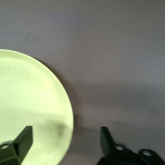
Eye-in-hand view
Quick sanity check: the yellow plate at x=10, y=106 more than 110 mm out from the camera? Format: JSON

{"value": true}

Camera distance of the spot at x=56, y=150 in millimeters? Format: JSON

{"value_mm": 186}

what is distance of the spot at x=73, y=28 to the camera
Report lengths in millimeters. Format: JSON

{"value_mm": 179}

How far back from the lens is the spot at x=47, y=106 in millimeters? Format: JSON

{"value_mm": 184}

Depth of the spot at x=164, y=88 from the viewer in millimeters? Format: JSON

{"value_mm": 191}

How far is the yellow plate at x=10, y=106 away from the spot at x=64, y=89 in millimeters? Format: JSON

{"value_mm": 82}

how far apart the spot at x=47, y=106 and the spot at x=43, y=106
Report lengths in millimeters. Format: JSON

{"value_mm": 5}

